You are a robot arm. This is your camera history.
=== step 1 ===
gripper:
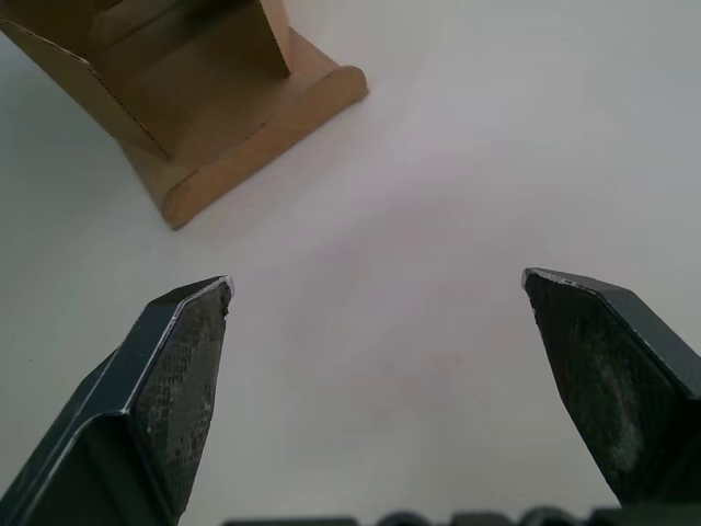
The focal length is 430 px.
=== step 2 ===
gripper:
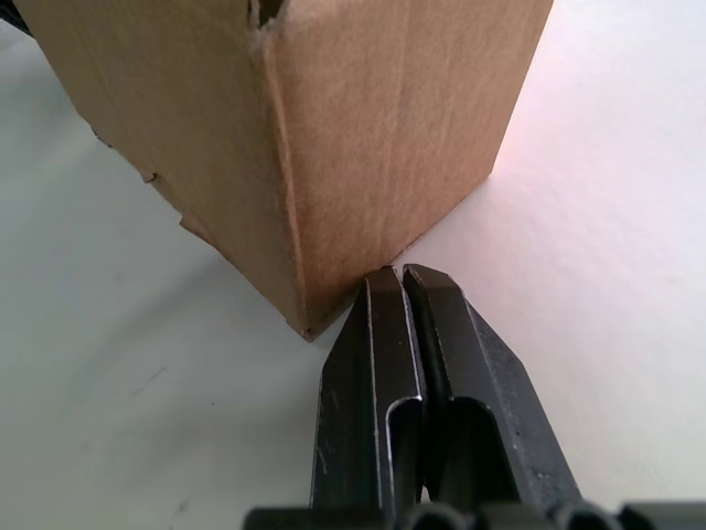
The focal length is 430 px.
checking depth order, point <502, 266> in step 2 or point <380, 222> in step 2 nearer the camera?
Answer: point <380, 222> in step 2
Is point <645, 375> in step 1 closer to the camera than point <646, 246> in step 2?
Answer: yes
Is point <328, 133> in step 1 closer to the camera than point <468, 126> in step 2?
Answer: no
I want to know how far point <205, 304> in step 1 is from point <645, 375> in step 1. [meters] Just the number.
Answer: 0.077
